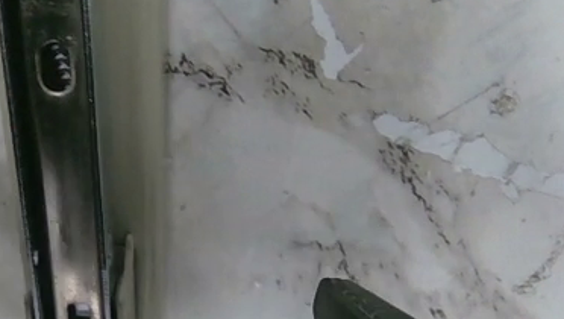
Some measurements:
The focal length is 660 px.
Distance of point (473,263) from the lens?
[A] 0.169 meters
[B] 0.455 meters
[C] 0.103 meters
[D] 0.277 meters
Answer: A
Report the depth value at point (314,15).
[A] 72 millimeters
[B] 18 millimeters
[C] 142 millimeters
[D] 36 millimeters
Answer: C
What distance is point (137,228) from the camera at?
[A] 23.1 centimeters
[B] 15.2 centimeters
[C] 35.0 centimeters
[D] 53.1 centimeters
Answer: B
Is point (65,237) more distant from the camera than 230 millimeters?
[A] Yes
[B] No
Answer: B
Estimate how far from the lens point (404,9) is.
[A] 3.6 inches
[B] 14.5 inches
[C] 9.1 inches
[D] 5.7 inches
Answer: D
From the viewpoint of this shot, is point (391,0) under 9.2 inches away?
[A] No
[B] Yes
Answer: B
